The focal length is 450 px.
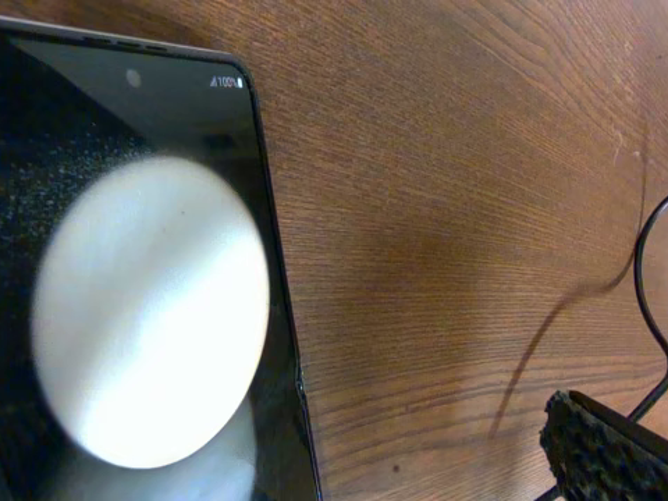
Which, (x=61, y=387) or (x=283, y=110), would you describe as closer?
(x=61, y=387)

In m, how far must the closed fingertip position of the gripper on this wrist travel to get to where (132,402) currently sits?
0.041

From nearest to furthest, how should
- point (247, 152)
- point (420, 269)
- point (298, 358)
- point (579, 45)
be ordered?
point (247, 152) → point (298, 358) → point (420, 269) → point (579, 45)

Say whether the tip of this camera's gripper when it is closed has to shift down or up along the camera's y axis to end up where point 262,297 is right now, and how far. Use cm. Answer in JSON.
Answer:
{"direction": "up", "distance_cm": 2.3}

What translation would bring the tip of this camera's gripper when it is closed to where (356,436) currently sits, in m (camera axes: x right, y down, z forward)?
(0.007, 0.028, 0.056)

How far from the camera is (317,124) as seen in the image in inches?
4.99

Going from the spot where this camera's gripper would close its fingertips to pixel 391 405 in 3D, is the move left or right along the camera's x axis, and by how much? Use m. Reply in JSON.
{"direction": "right", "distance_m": 0.019}

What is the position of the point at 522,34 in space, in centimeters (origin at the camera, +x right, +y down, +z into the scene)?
(8.0, -9.2, 18.9)

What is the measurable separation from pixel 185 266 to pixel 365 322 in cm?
7.2

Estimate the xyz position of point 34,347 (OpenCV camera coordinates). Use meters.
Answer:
(-0.048, 0.016, 0.073)

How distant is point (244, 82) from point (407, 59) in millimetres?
68

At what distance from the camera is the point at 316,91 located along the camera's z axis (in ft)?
0.410

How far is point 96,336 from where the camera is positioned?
0.080 metres

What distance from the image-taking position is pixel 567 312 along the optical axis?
24.8 centimetres

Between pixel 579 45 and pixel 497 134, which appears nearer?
pixel 497 134

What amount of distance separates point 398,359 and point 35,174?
12.3cm

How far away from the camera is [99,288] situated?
80 millimetres

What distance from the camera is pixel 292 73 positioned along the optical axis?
120mm

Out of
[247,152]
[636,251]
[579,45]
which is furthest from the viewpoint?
[636,251]

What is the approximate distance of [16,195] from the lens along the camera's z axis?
72mm

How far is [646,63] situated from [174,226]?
32.7cm

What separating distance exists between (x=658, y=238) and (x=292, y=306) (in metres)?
0.342

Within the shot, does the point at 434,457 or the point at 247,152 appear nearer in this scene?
the point at 247,152

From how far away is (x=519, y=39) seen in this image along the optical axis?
187 mm

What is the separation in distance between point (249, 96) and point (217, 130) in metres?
0.012

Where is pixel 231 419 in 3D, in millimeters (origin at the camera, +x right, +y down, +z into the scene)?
(-23, 39, 104)

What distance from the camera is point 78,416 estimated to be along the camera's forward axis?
7.9 cm
